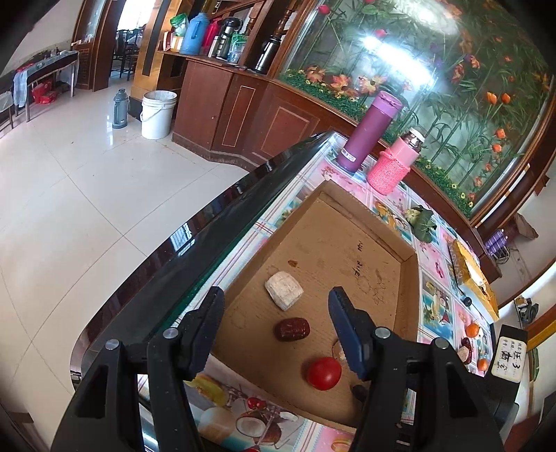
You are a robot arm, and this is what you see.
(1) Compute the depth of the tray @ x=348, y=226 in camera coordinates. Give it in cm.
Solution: The depth is 32.9 centimeters.
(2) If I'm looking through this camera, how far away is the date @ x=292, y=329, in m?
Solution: Looks like 0.169 meters.
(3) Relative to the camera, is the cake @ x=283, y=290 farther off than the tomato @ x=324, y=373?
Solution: yes
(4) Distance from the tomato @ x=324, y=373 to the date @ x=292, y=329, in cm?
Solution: Somewhere around 4.8 centimeters.
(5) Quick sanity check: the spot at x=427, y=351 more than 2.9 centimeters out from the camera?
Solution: yes
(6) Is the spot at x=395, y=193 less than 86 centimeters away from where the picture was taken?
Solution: yes
